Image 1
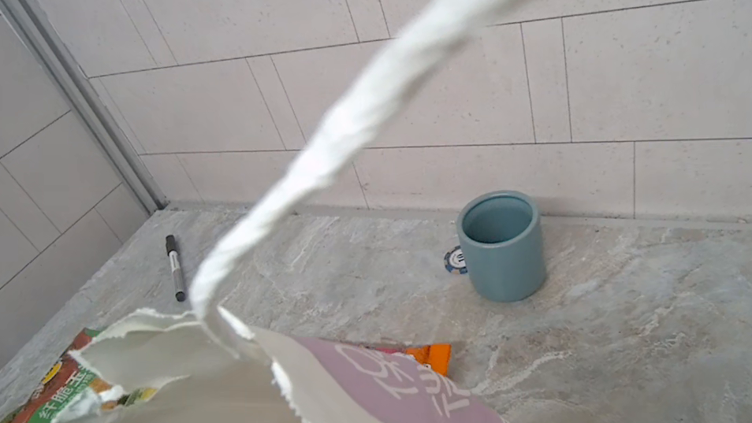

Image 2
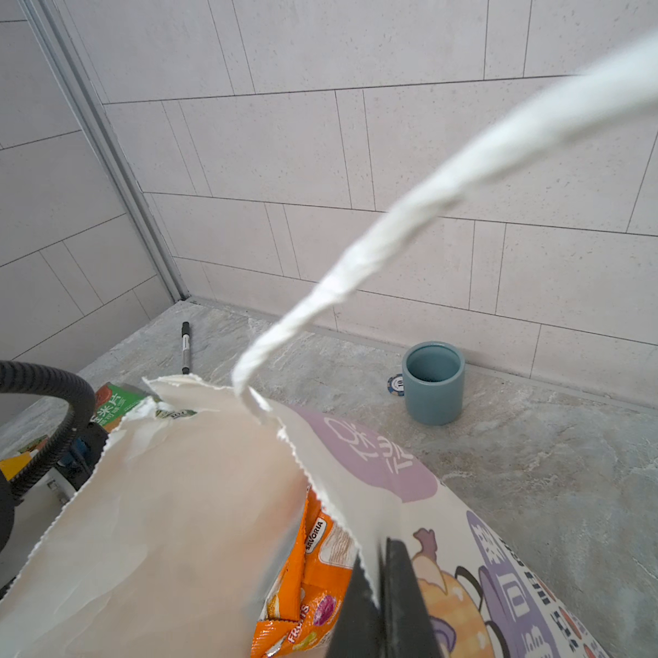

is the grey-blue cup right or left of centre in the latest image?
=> right
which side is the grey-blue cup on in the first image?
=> right
